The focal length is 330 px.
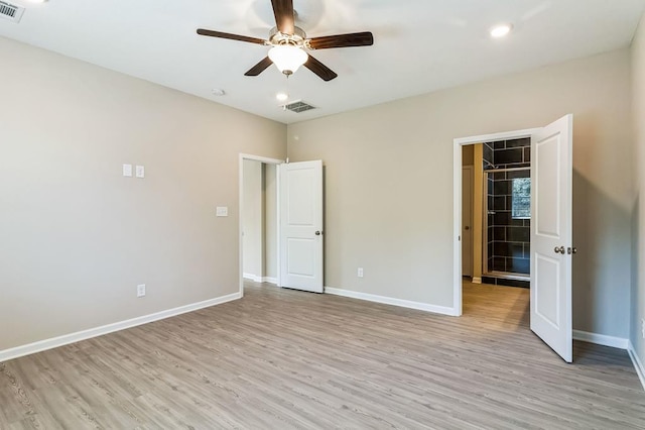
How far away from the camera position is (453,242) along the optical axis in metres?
3.96

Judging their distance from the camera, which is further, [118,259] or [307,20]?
[118,259]

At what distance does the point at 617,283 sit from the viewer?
3051 millimetres

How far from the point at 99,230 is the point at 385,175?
11.2 ft

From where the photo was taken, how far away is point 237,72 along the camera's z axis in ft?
11.5

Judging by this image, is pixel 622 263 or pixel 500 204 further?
pixel 500 204

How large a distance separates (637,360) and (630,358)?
0.75ft

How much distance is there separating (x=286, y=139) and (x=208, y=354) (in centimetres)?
371

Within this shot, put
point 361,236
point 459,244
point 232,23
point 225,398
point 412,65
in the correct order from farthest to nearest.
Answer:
point 361,236 → point 459,244 → point 412,65 → point 232,23 → point 225,398

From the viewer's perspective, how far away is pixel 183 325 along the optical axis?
3658 millimetres

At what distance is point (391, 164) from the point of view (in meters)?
4.47

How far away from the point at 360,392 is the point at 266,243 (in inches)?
155

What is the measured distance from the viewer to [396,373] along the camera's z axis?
100 inches

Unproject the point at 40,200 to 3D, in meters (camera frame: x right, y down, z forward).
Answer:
(-2.54, -0.13, 2.99)

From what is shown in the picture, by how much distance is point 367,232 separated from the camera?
4703mm

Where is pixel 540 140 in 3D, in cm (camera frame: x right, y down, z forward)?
(213, -72, 324)

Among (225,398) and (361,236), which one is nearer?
(225,398)

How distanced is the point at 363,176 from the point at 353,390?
3031 millimetres

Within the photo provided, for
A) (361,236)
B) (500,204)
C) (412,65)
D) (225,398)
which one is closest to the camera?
(225,398)

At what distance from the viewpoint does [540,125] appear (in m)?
3.42

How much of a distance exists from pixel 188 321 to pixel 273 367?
5.29ft

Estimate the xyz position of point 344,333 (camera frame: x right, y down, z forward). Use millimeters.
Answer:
(223, 1217, 3404)

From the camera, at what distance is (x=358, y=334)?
338 centimetres
